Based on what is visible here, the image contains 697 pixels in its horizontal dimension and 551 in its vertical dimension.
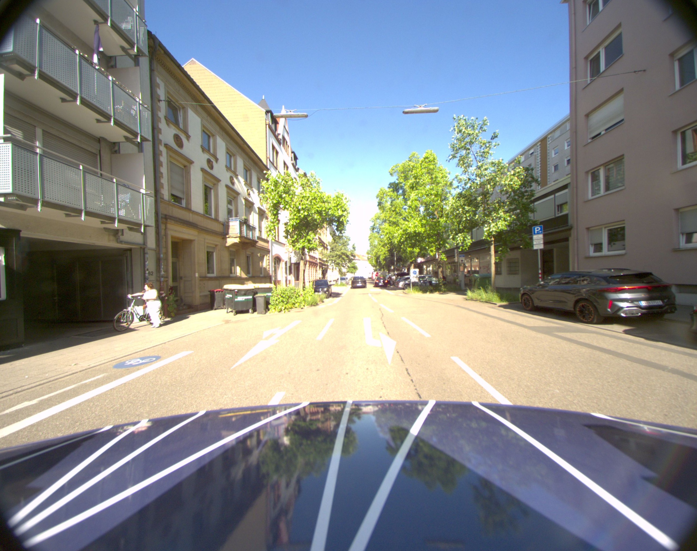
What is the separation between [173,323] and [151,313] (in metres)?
1.66

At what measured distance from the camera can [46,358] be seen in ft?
18.2

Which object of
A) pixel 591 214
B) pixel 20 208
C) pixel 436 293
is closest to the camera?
pixel 20 208

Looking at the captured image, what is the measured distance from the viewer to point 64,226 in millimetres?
6636

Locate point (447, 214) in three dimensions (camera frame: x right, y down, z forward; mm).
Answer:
(6994, -4579, 17624)

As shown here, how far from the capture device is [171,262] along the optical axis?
36.4ft

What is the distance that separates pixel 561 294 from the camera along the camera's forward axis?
8237 millimetres

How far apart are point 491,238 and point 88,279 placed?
61.2 feet

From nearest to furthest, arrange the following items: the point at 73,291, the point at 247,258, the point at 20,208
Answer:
the point at 20,208 → the point at 73,291 → the point at 247,258

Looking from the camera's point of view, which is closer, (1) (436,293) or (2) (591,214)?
(2) (591,214)

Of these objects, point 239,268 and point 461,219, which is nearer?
point 461,219

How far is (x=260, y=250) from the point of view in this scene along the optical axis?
19.7 metres

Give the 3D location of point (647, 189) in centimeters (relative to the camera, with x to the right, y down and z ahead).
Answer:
(1143, -342, 939)

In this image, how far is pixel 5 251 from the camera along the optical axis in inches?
221

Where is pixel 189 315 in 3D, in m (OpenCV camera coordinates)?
(-7.40, 1.73, 11.30)

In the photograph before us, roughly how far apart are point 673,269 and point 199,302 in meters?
19.3

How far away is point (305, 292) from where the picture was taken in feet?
47.7

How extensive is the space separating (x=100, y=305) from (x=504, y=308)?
1672cm

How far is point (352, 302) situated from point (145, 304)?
1056 cm

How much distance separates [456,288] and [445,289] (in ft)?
2.73

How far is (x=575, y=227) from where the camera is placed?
492 inches

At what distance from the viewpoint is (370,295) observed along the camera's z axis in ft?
68.1

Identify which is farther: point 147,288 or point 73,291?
point 73,291
